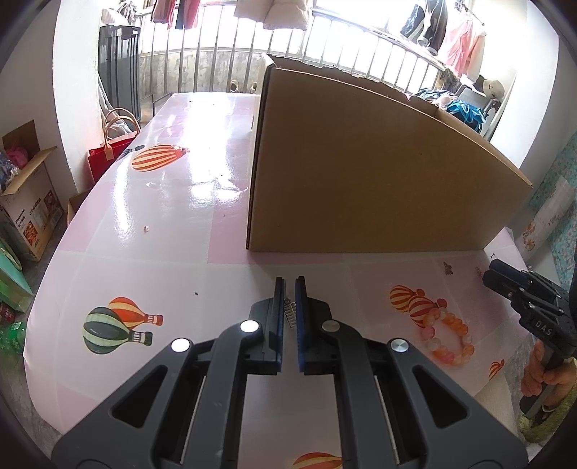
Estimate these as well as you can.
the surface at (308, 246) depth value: 15.4 cm.
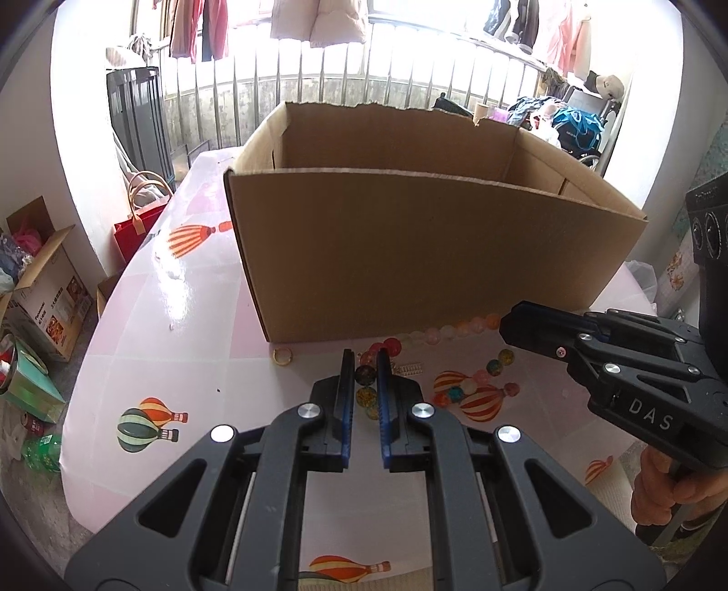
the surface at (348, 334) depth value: 17.3 cm.
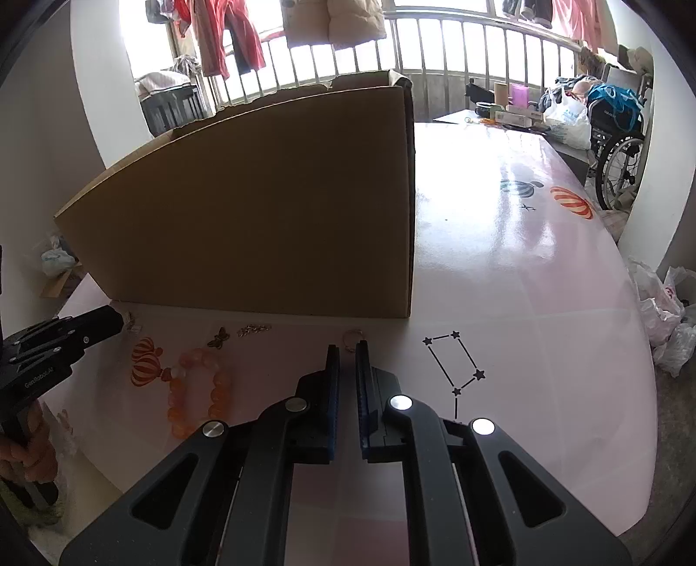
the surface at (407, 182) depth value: 8.5 cm.
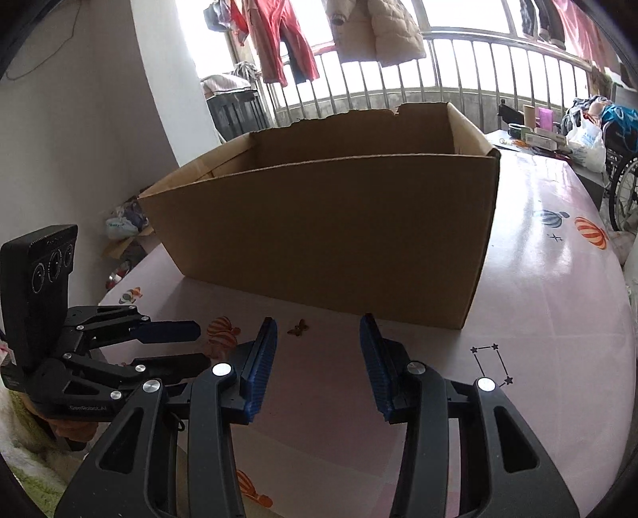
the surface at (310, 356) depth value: 15.7 cm.
